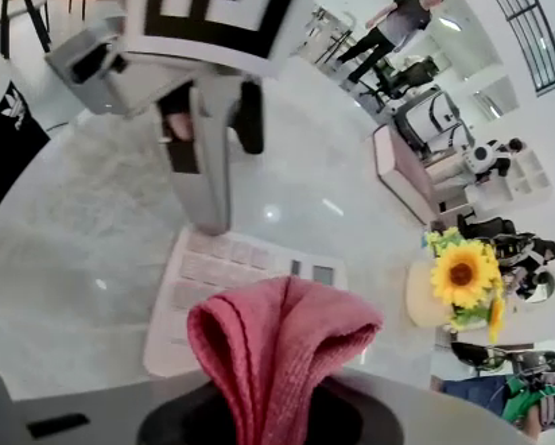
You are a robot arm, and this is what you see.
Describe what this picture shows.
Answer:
A gripper holds a pink cloth over a shiny pale table with a calculator, a reddish book-like object and a pot of yellow flowers, while another robotic gripper reaches in and a person stands in the background.
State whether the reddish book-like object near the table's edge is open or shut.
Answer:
It is shut.
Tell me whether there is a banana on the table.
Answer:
No, there isn't.
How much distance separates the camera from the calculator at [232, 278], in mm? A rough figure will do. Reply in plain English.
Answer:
The camera is separated from the calculator at [232, 278] by 150 millimetres.
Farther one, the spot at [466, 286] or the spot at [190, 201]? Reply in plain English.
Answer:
Of the two, the spot at [466, 286] and the spot at [190, 201], the farther is the spot at [466, 286].
